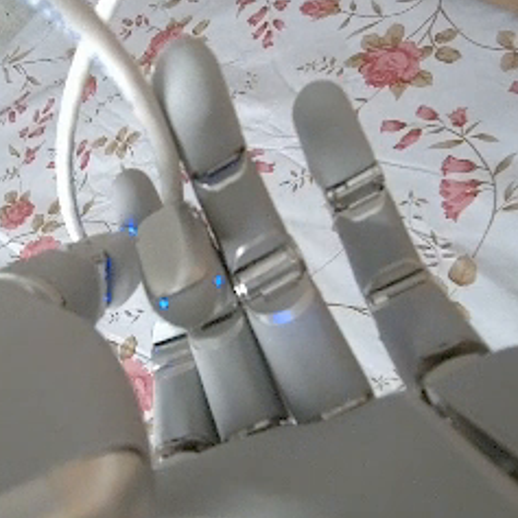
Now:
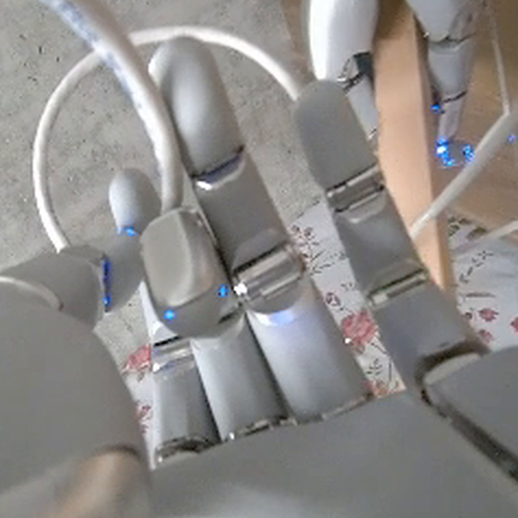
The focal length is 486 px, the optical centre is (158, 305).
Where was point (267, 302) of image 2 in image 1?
moved
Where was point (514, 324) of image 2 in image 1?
[302, 7]
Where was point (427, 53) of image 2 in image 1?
out of view
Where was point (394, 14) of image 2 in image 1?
out of view
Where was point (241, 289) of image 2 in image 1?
moved
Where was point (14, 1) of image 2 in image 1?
out of view
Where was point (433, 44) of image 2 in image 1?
out of view
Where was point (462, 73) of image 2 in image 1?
out of view
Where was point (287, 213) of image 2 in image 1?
out of view
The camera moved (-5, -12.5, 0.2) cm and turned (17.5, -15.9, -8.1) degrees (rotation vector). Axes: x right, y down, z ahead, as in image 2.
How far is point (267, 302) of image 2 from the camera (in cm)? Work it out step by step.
In image 1: it moved, so can't triangulate
Estimated depth ≈ 11.3 cm
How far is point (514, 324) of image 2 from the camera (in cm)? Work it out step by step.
In image 1: (302, 7)
Lens distortion: small, but non-square pixels can throw off triangulation
Estimated depth ≈ 54.9 cm
